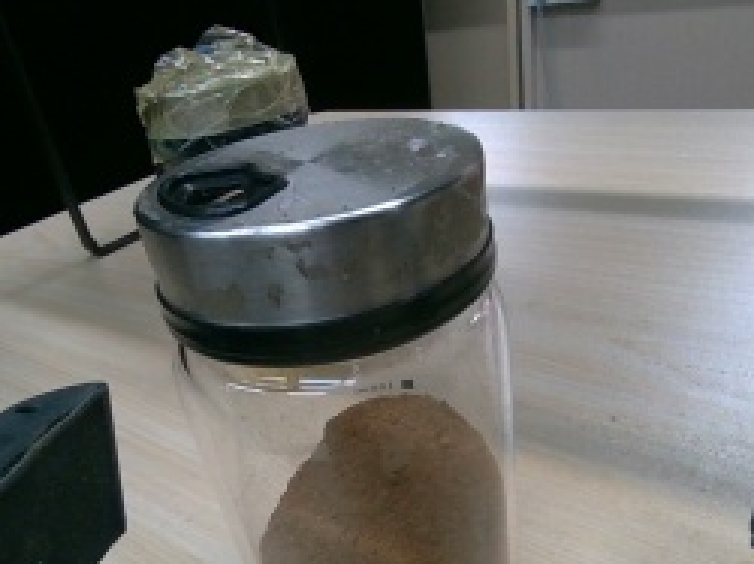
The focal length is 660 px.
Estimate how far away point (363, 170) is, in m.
0.10
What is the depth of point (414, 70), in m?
1.52
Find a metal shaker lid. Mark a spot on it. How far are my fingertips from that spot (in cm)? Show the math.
Where the fingertips would meet: pixel (424, 397), depth: about 11.2 cm
Metal shaker lid: pixel (315, 230), depth: about 8.2 cm
Ahead = object depth - fingertip depth = 8.2 - 11.2 = -3.0 cm
Right of the fingertips: about -1.6 cm
Down from the fingertips: about -2.2 cm
Distance = sqrt(ahead^2 + right^2 + down^2) = sqrt((-3.0)^2 + (-1.6)^2 + (-2.2)^2) = 4.0 cm
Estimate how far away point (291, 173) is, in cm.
9.9
